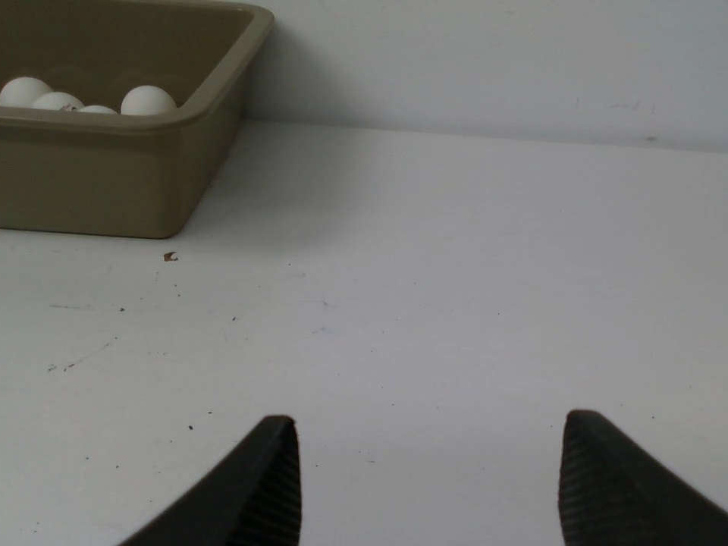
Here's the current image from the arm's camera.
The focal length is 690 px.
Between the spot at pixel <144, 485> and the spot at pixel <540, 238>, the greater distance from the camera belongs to the spot at pixel <540, 238>.
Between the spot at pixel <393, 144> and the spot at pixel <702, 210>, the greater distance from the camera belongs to the spot at pixel <393, 144>.
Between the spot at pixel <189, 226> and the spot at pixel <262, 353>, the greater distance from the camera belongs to the spot at pixel <189, 226>.
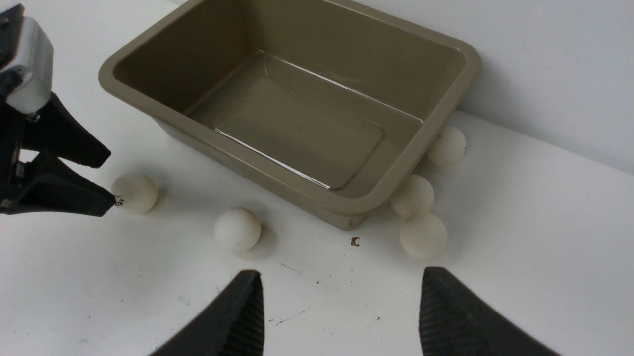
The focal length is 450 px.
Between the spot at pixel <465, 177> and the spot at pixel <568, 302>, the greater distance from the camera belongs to the spot at pixel <465, 177>.
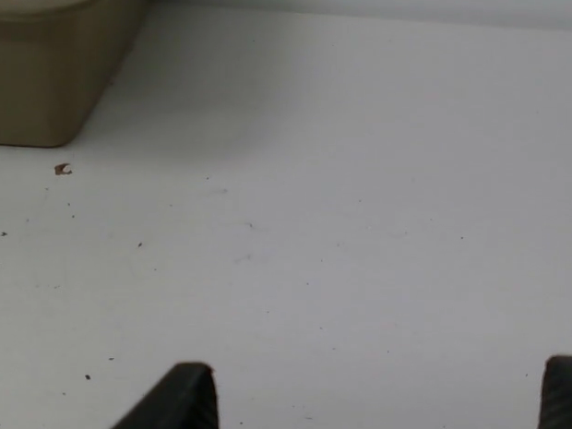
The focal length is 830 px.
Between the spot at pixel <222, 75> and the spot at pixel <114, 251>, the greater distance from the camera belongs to the spot at pixel <222, 75>.
